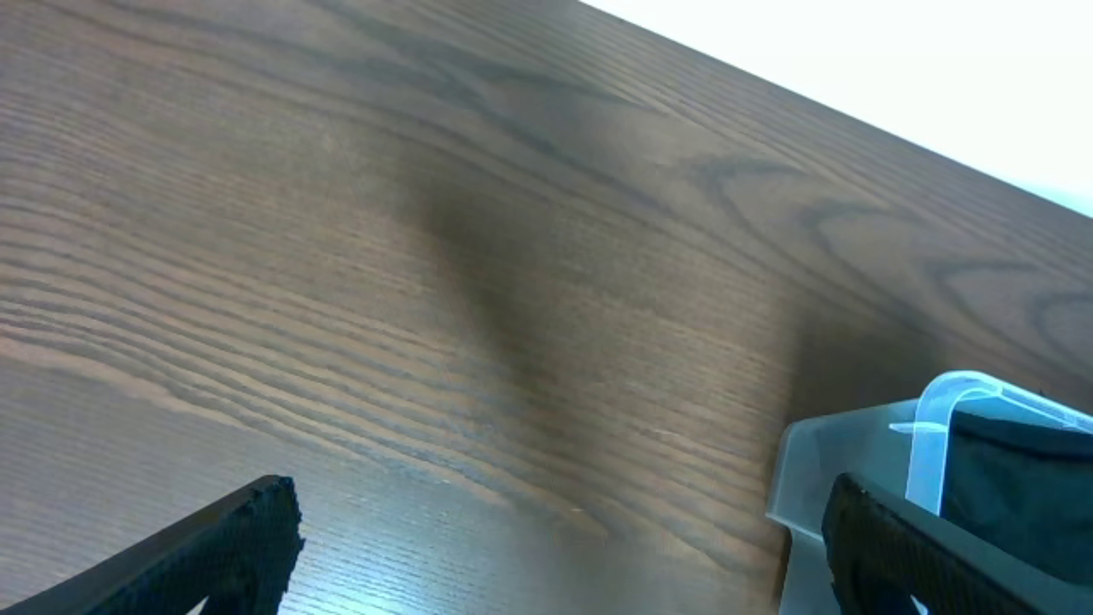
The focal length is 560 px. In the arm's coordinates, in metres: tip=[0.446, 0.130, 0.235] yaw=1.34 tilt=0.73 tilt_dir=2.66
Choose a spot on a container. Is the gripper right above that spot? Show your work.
Container: at (882, 443)
Spot straight below the gripper: (460, 462)
Error right in the image ≈ 0.196 m
Error up in the image ≈ 0.011 m
Image right, in the arm's axes = (cos(yaw), sin(yaw)) = (cos(1.34), sin(1.34)) = (0.229, 0.973)
Image up, in the arm's axes = (-sin(yaw), cos(yaw)) = (-0.973, 0.229)
Move = error right * image right + error up * image up = 0.196 * (0.229, 0.973) + 0.011 * (-0.973, 0.229) = (0.034, 0.193) m
Goal = tip + move = (0.446, 0.130) + (0.034, 0.193) = (0.480, 0.323) m
Length of the move = sqrt(0.034^2 + 0.193^2) = 0.196 m
Lined up (within 0.02 m)? 0.196 >= 0.02, so no
